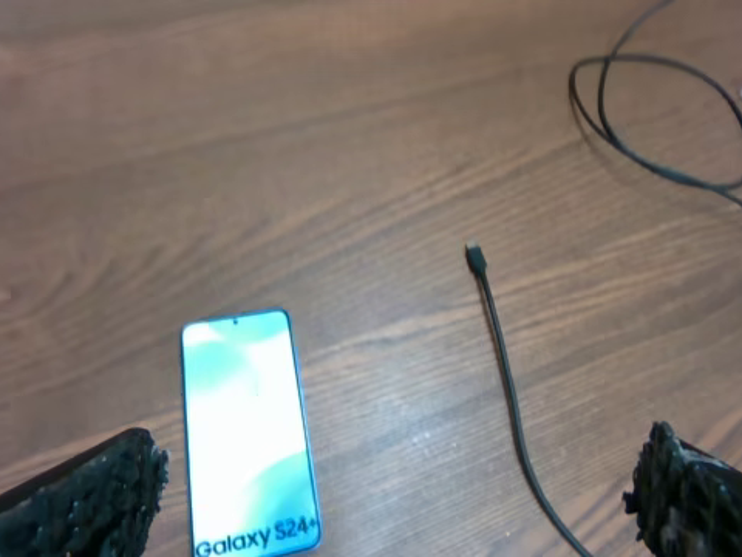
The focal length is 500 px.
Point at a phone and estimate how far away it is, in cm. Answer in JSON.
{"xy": [249, 463], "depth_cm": 31.3}
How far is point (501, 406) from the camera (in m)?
0.363
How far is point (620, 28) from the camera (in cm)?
59.0
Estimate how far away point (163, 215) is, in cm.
39.2
